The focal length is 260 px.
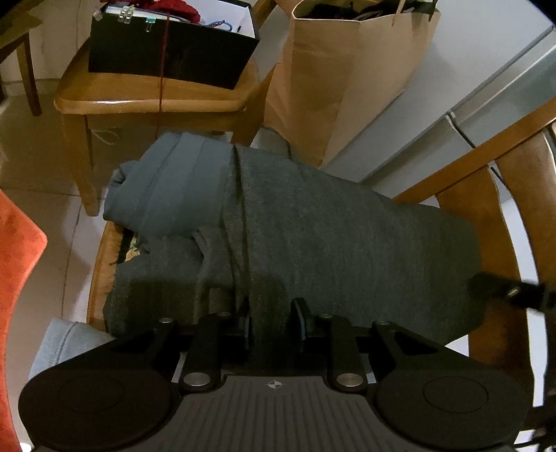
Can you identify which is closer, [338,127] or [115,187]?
[115,187]

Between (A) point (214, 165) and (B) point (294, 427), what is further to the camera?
(A) point (214, 165)

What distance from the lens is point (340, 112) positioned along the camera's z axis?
32.5cm

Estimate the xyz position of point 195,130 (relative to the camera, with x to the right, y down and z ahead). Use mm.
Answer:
(-155, -220, 459)

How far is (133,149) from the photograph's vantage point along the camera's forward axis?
2.084 ft

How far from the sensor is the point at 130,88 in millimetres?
350

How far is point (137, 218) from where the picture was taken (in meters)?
0.213

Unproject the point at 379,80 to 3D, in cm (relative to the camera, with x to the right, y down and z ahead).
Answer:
(16.6, -25.7, 33.1)

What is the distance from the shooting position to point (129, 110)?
35.2 centimetres

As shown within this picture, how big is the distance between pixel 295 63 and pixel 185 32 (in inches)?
8.93

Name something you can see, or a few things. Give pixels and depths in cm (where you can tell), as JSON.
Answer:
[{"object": "black box", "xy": [170, 53], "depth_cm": 33.6}, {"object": "paper bag", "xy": [348, 69], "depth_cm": 24.6}, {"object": "wooden chair seat", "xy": [95, 264]}]

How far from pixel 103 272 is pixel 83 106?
0.312 m

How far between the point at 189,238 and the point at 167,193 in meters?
0.053

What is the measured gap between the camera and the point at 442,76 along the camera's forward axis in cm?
40.7

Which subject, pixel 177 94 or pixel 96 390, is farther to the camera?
pixel 177 94

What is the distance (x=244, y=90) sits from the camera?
44.6 centimetres

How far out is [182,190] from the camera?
0.758 ft

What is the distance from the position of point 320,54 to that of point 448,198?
268 millimetres
